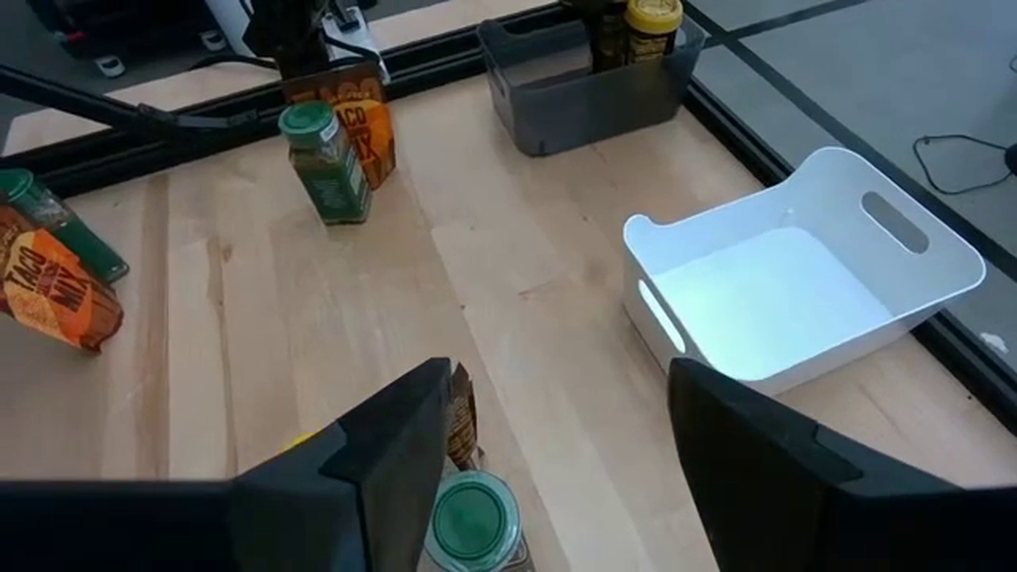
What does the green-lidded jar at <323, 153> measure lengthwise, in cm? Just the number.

11.0

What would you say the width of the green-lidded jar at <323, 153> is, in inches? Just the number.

2.0

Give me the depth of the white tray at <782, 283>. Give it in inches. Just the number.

16.0

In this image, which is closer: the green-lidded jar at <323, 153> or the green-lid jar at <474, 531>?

green-lid jar

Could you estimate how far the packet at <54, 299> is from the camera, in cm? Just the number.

38.7

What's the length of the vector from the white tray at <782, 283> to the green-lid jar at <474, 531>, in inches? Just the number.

12.3

